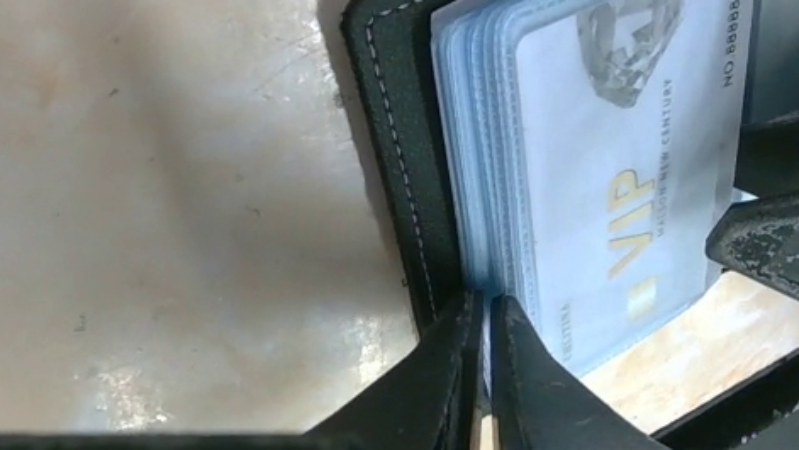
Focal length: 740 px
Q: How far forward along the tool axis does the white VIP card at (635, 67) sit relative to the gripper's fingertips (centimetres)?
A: The remaining forward travel before the fingers are even with the white VIP card at (635, 67) is 2.4 cm.
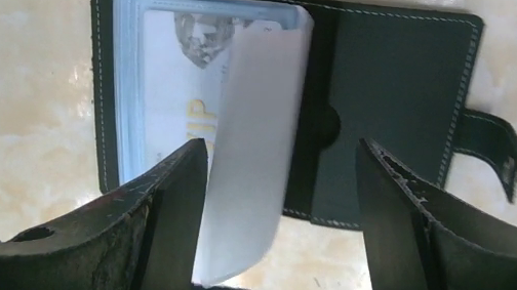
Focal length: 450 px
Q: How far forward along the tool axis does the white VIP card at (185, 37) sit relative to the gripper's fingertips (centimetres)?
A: The remaining forward travel before the fingers are even with the white VIP card at (185, 37) is 4.7 cm.
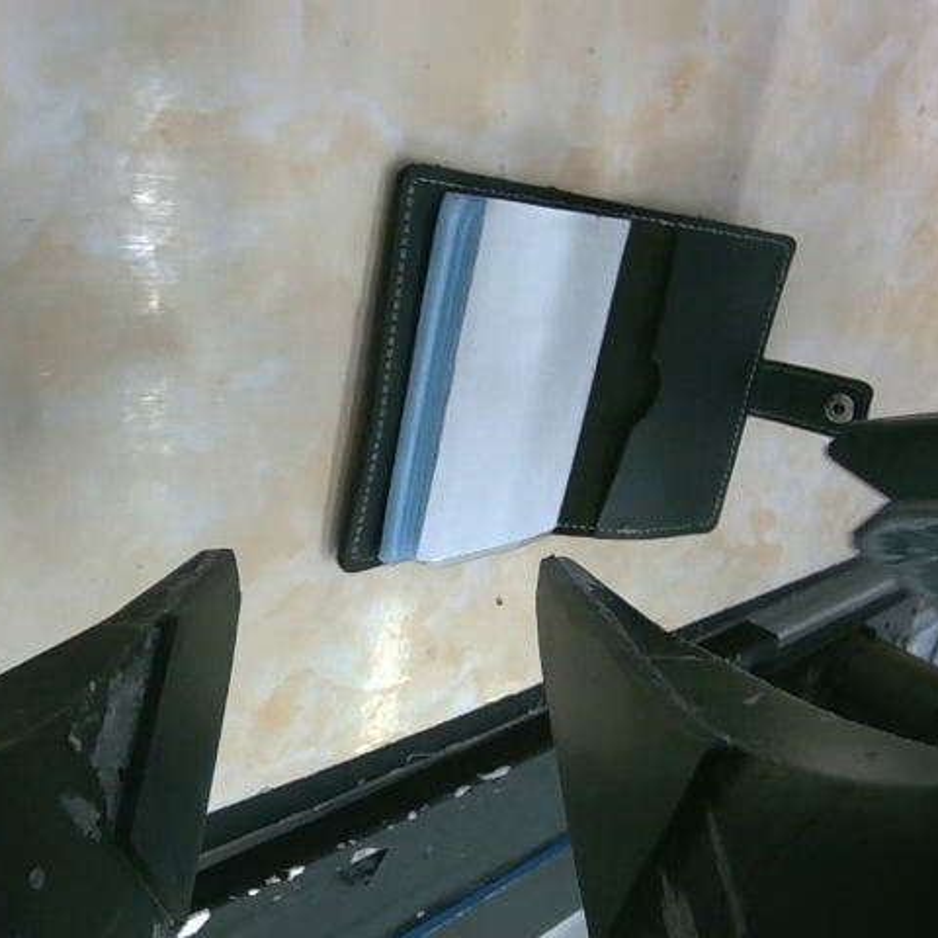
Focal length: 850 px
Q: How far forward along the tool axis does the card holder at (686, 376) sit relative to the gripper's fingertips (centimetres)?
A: The remaining forward travel before the fingers are even with the card holder at (686, 376) is 11.8 cm.
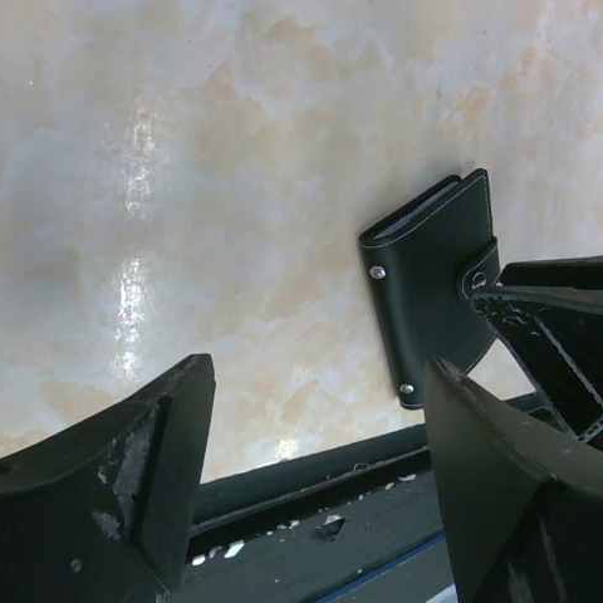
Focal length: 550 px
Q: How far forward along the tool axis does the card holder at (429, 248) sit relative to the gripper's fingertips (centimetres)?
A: The remaining forward travel before the fingers are even with the card holder at (429, 248) is 10.1 cm.
